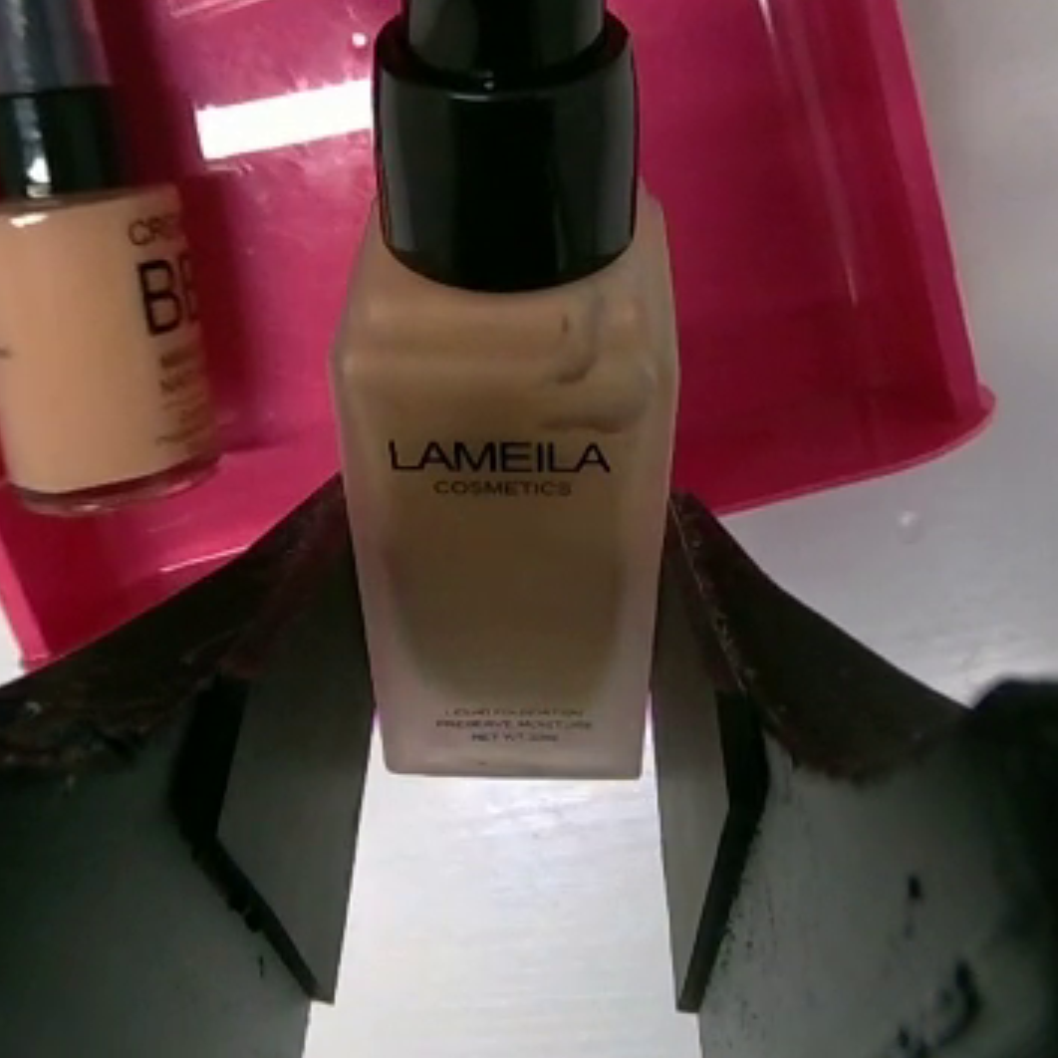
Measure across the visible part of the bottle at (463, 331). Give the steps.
Physical size ≈ 2.8 cm
Opposite edges: (339, 331), (673, 331)
Apparent size = 673 - 339 = 334 px
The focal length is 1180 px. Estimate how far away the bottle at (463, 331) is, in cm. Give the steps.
Distance = focal length × physical size / apparent size = 1180 × 2.8 / 334 = 9.9 cm
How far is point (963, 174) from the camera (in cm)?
21.9
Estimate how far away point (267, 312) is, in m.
0.226
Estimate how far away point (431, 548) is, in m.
0.108
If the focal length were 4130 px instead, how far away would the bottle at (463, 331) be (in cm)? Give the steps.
Distance = focal length × physical size / apparent size = 4130 × 2.8 / 334 = 34.6 cm
